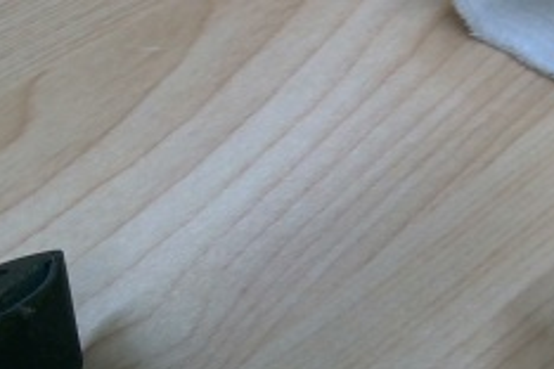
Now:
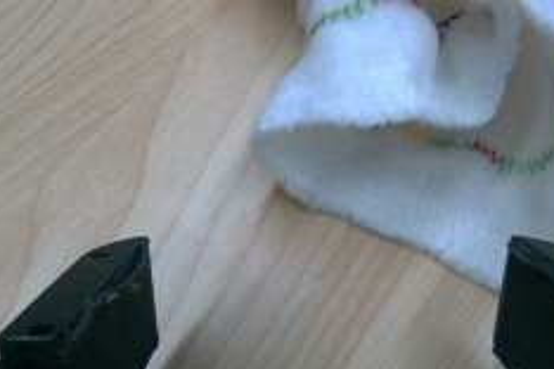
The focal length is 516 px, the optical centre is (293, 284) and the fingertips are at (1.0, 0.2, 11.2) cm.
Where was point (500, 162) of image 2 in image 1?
out of view
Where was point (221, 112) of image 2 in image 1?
out of view
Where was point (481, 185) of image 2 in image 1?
out of view
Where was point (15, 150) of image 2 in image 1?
out of view
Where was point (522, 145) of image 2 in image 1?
out of view
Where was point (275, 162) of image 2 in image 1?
out of view
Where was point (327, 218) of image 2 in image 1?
[487, 47]
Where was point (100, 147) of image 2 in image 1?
out of view
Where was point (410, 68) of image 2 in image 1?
out of view
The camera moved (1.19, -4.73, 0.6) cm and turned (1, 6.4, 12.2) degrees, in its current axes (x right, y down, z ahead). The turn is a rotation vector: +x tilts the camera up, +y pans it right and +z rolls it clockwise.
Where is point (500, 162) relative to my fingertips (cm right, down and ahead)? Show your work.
Match in image 1: out of view, so can't triangulate
Estimated depth ≈ 12.7 cm
Right of the camera = (x − centre x) × depth / focal length = (500 − 293) × 12.7 / 516 = 5.1 cm
Down from the camera = (y − centre y) × depth / focal length = (162 − 284) × 12.7 / 516 = -3.0 cm
Offset = (right, down, depth) − fingertips = (5.1, -3.0, 12.7) − (1.0, 0.2, 11.2) = (4.1, -3.2, 1.5) cm
Between the fingers? no
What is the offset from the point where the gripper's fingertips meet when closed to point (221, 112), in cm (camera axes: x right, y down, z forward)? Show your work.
Match in image 1: out of view, so can't triangulate
Estimated depth ≈ 13.6 cm
Right of the camera = (x − centre x) × depth / focal length = (221 − 293) × 13.6 / 516 = -1.9 cm
Down from the camera = (y − centre y) × depth / focal length = (112 − 284) × 13.6 / 516 = -4.5 cm
Offset = (right, down, depth) − fingertips = (-1.9, -4.5, 13.6) − (1.0, 0.2, 11.2) = (-2.9, -4.7, 2.4) cm
Between the fingers? no
